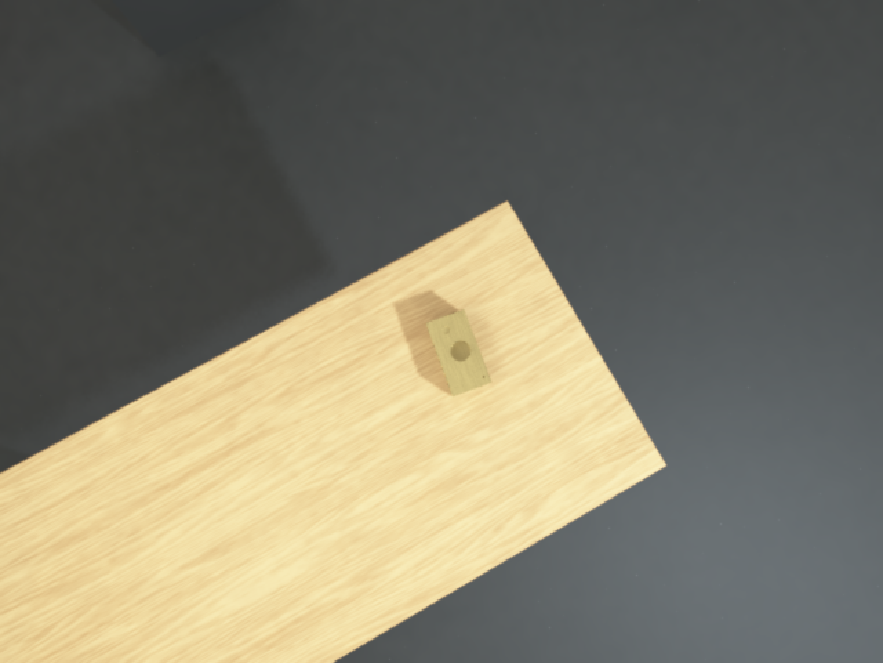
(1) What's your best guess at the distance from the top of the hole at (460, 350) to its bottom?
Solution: About 19 millimetres.
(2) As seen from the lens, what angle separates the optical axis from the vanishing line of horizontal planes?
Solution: About 83 deg.
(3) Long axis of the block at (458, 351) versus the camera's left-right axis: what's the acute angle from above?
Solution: About 70 deg.
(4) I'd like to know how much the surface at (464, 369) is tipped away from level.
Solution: About 0 deg.
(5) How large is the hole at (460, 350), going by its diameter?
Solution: About 35 millimetres.
